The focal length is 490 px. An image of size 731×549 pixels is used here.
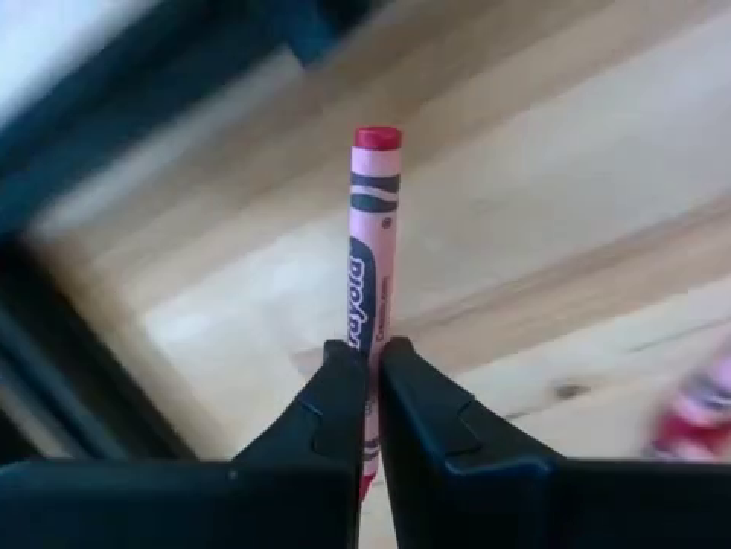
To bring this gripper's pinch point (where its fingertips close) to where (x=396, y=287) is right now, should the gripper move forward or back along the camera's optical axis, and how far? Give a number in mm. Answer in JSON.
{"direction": "forward", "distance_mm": 19}

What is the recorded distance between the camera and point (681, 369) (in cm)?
13.2

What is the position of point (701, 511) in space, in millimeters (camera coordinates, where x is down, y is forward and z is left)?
(17, 37, -24)

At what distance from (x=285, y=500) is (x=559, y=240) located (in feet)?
0.34

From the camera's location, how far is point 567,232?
120 mm

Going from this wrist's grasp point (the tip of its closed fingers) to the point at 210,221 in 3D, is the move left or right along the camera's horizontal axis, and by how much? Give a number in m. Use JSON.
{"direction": "left", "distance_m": 0.041}

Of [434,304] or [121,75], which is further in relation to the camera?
[434,304]

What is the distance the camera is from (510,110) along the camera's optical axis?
10.9 centimetres

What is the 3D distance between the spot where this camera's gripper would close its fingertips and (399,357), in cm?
1.8

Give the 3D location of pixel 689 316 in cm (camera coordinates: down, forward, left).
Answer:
(1.0, 12.6, -7.9)

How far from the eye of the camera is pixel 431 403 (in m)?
0.07

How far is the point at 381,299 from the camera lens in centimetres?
9.7

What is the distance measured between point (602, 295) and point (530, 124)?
0.05 meters

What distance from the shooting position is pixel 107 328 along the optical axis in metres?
0.14

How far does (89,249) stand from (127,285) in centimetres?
1.4

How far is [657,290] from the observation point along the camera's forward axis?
0.12 metres

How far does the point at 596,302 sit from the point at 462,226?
3.9cm

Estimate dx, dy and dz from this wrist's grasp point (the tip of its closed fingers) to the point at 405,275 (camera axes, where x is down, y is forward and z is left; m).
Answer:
(-0.020, 0.017, -0.009)

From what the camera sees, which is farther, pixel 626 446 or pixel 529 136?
pixel 626 446

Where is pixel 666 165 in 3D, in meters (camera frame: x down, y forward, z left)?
(-0.024, 0.112, -0.065)

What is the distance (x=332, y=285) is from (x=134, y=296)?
0.06 meters

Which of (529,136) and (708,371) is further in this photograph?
(708,371)

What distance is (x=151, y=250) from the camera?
5.07 inches

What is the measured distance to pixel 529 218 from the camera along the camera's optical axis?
11.9 cm

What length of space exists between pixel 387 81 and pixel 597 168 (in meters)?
0.05
